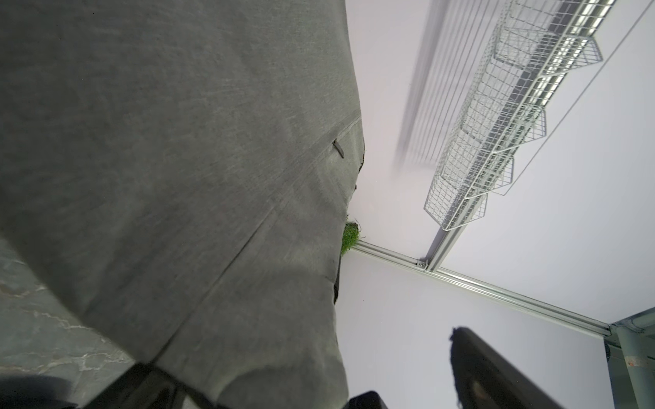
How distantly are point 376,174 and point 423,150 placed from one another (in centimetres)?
15.4

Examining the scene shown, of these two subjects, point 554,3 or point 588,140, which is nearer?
point 554,3

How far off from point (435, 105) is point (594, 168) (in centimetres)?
32.5

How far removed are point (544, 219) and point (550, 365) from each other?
19.47 inches

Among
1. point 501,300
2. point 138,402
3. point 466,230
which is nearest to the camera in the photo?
point 138,402

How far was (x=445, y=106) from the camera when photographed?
0.56 metres

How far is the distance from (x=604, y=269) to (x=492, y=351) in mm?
943

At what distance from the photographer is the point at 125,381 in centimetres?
6.7

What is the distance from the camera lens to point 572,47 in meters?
0.39

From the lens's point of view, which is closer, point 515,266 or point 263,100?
point 263,100

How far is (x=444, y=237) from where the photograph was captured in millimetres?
849

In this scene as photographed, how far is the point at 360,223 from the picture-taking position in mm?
974

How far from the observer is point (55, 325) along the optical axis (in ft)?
0.52

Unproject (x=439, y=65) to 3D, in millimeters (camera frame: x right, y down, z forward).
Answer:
(217, -256, 510)

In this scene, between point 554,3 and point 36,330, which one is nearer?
point 36,330

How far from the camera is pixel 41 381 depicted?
0.525 ft

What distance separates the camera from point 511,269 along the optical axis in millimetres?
851

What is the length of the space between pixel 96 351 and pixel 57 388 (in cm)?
2.5

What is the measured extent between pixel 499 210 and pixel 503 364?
0.73m

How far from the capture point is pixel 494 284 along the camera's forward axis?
937mm

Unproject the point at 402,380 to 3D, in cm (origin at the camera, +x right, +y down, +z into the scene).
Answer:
(22.9, 50.6, 82.8)

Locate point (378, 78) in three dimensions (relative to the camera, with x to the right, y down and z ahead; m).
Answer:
(0.110, -0.259, 0.565)

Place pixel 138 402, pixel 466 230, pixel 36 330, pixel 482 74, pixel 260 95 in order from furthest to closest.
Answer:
pixel 466 230 > pixel 482 74 > pixel 36 330 > pixel 260 95 > pixel 138 402
